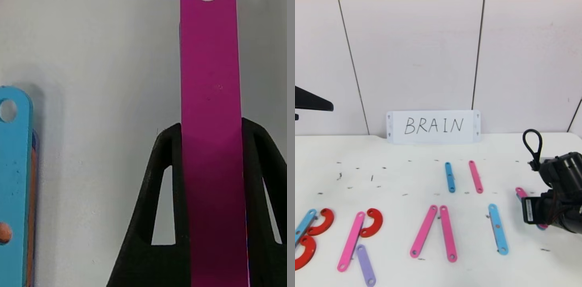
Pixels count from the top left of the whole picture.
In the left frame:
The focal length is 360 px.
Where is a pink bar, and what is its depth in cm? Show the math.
Pixel: (210, 112)
Endpoints: (181, 139), (242, 136)
Size in pixels = sqrt((242 - 181)^2 + (139 - 136)^2) = 61 px
Real size: about 2.1 cm
Depth = focal length * real size / size in pixels = 360 * 2.1 / 61 = 12.4 cm
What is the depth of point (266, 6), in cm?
15.1
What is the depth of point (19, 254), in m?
0.144
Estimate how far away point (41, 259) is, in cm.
15.4
